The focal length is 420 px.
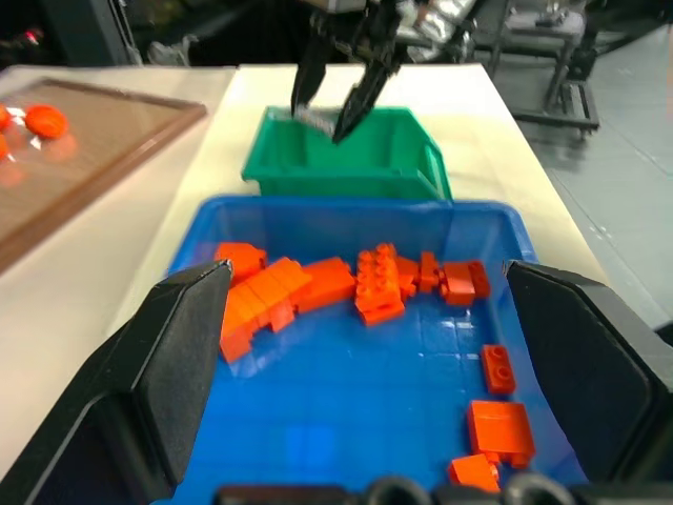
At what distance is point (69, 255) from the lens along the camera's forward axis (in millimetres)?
346

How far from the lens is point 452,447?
22.7 cm

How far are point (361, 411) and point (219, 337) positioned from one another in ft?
0.570

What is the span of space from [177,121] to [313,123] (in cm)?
23.4

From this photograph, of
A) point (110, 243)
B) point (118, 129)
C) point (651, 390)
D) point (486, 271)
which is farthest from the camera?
point (118, 129)

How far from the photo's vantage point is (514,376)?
0.248 m

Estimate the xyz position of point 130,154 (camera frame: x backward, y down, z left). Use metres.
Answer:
(-0.441, -0.108, 0.220)

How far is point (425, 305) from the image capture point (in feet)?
0.982

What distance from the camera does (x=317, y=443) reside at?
23.1 centimetres

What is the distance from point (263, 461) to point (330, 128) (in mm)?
249

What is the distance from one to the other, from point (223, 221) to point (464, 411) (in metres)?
0.210

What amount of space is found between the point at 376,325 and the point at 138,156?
326mm

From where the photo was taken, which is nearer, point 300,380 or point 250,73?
point 300,380

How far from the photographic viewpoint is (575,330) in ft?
0.243

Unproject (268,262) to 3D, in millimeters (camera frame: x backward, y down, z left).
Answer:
(-329, 6, 53)

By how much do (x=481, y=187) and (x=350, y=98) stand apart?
0.576 feet

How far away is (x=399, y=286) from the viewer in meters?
0.294

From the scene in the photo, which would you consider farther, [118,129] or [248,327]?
[118,129]

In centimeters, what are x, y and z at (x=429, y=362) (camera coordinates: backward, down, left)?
(-26.7, 6.9, -6.0)

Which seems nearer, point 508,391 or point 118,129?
point 508,391

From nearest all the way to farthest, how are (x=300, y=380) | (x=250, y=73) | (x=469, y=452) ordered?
(x=469, y=452)
(x=300, y=380)
(x=250, y=73)

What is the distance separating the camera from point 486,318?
0.290 meters

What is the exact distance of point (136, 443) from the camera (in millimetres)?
61
